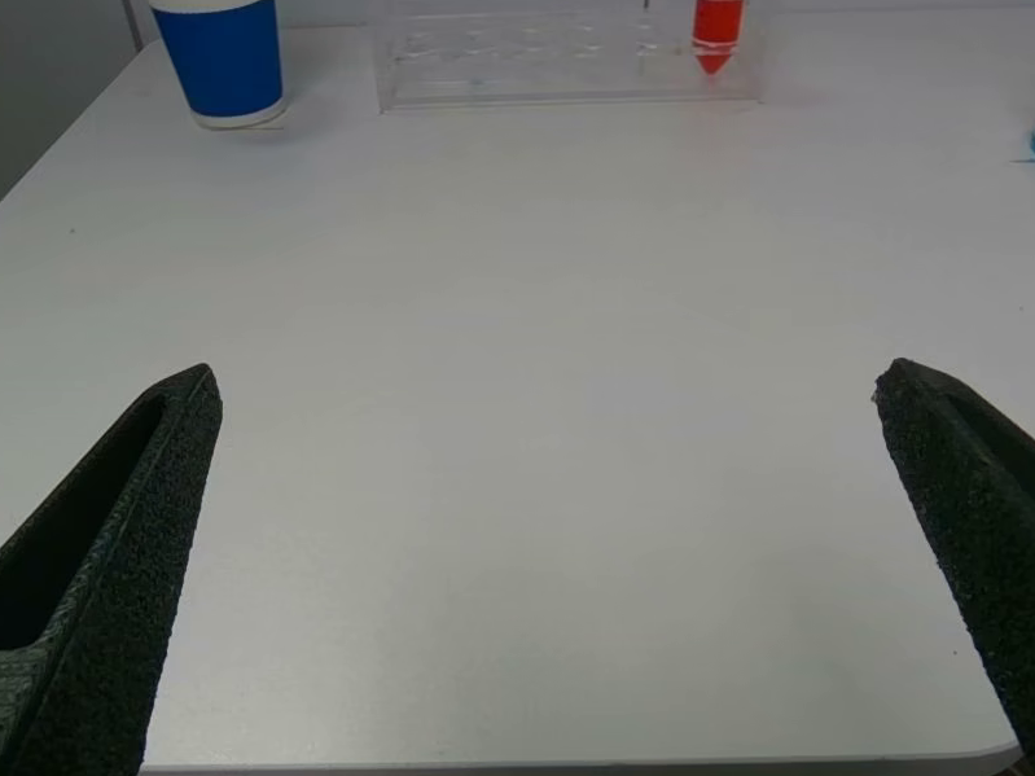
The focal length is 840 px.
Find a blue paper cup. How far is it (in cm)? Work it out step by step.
Pixel: (233, 86)
Endpoints: (164, 42), (278, 33)
Apparent size = √((278 − 164)² + (42 − 33)²) = 114 px
True size ≈ 6.5 cm
Distance from the camera = focal length × true size / apparent size = 840 × 6.5 / 114 = 47.9 cm
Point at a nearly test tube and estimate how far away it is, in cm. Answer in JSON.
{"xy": [723, 12], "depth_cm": 49.0}
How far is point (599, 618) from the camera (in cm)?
24.4
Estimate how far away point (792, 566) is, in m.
0.254
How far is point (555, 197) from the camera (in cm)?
43.1
